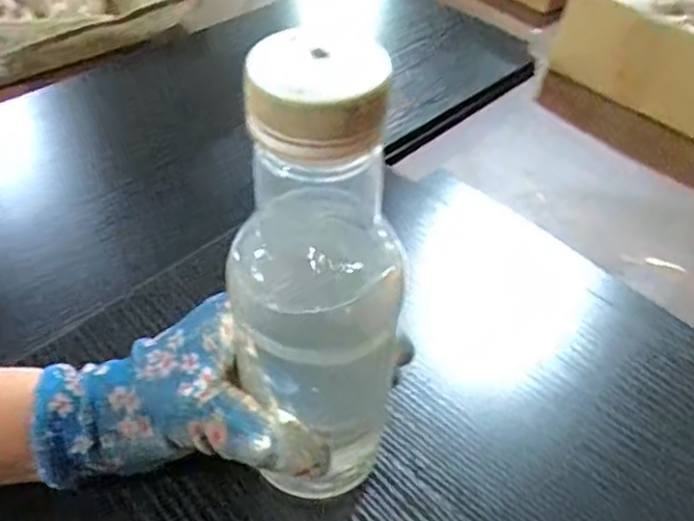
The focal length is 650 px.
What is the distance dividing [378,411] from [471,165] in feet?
1.550

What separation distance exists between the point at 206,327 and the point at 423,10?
0.928m

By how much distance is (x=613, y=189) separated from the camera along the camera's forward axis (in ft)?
2.365

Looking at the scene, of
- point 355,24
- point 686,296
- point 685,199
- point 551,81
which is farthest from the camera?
point 355,24

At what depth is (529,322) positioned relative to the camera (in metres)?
0.455

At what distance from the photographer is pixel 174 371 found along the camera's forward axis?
26.7cm

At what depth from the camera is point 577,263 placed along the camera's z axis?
0.454 meters

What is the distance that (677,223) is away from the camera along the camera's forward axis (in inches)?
27.08

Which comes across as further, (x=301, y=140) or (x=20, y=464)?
(x=20, y=464)

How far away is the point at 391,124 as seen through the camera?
0.720 meters

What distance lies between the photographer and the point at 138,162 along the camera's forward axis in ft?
3.506

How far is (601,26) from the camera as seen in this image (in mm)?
758

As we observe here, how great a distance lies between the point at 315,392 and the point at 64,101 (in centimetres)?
72.1

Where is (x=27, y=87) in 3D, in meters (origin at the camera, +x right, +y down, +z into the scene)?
(-0.373, -0.202, 0.754)

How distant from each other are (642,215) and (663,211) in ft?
0.086

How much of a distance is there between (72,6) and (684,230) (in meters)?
0.788

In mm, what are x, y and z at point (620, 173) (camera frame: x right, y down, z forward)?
(315, -100, 743)

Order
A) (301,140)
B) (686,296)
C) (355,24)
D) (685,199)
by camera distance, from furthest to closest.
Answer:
(355,24)
(685,199)
(686,296)
(301,140)

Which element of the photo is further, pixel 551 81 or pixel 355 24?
pixel 355 24

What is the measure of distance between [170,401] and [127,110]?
31.74 inches

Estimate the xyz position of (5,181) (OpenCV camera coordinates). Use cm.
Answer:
(-46.9, -10.9, 88.6)

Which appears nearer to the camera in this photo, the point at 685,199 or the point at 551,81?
the point at 685,199

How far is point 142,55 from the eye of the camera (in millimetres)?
888
